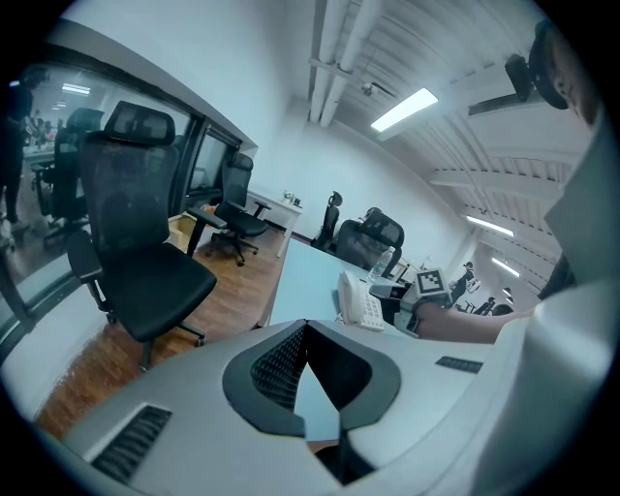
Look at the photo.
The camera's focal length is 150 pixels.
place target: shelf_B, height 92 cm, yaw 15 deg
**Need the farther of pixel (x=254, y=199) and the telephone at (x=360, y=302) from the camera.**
pixel (x=254, y=199)

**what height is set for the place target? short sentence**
The place target height is 92 cm.

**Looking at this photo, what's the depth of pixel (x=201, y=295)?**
61cm

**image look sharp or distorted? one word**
Distorted

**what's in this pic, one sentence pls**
A fisheye wrist-camera view of an office with black mesh chairs, a desk with a white phone and a clear bottle, and people in the background.

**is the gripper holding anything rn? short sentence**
No, there's nothing visible held between the gripper's jaws.

